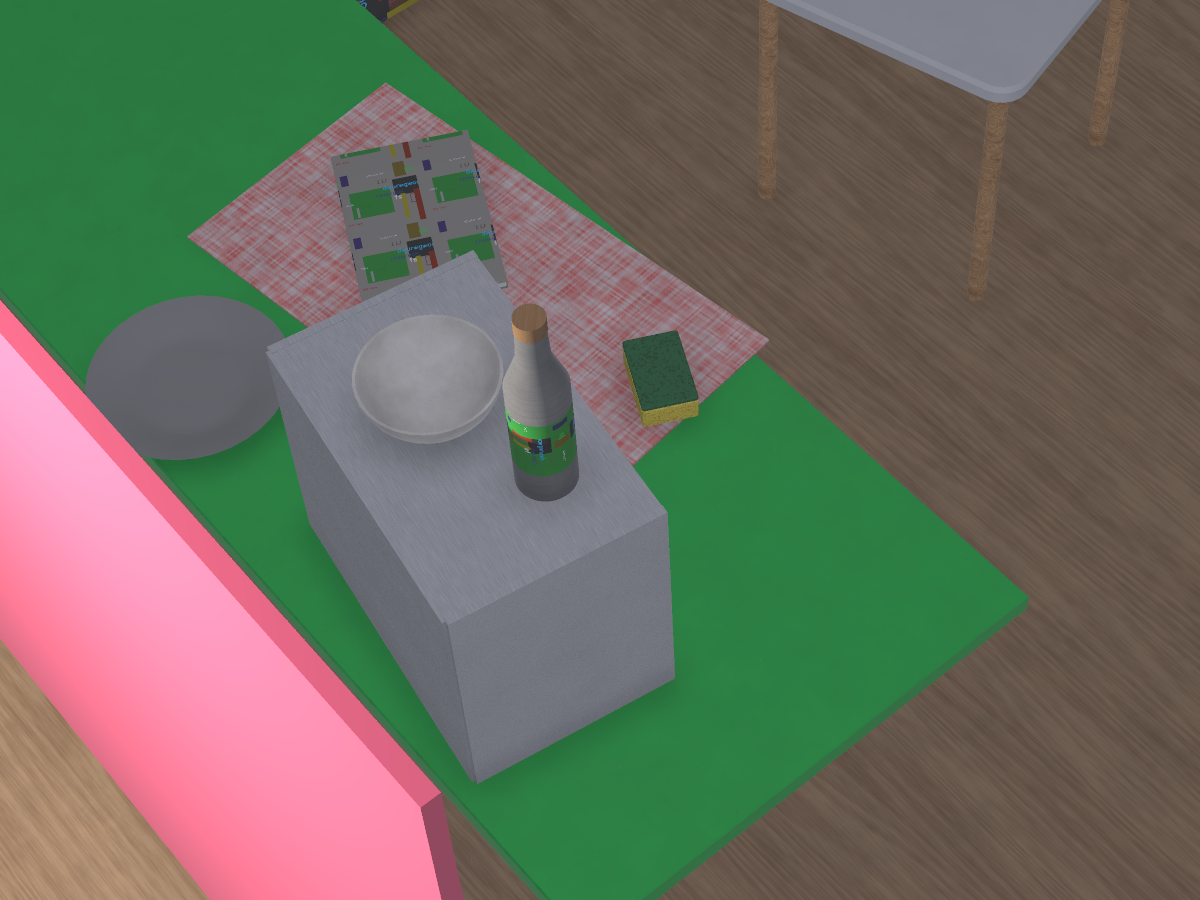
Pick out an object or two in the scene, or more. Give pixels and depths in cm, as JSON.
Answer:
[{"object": "plate", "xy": [186, 377], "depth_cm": 272.8}, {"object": "sponge", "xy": [660, 378], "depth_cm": 265.3}]

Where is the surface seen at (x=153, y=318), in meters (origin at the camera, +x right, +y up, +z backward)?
(-0.502, 0.148, -2.762)

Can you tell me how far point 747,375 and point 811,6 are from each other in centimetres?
97.1

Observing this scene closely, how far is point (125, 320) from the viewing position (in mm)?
2756

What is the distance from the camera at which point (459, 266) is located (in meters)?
2.418

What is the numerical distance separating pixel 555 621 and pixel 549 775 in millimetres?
221

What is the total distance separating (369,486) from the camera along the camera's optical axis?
2.268 m

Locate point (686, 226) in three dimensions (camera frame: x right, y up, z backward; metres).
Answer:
(0.136, 0.351, -3.863)

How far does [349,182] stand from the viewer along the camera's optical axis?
2.873 metres

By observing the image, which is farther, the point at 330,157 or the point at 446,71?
the point at 446,71

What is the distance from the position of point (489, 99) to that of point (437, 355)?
177.8cm

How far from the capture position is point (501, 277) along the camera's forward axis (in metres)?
2.778

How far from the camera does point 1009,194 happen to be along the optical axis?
3.870 metres

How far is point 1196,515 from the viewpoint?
3.499 m

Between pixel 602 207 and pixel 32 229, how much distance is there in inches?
48.30

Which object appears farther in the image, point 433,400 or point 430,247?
point 430,247

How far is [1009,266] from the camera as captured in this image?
3784 mm

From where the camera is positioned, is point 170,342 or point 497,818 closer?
point 497,818
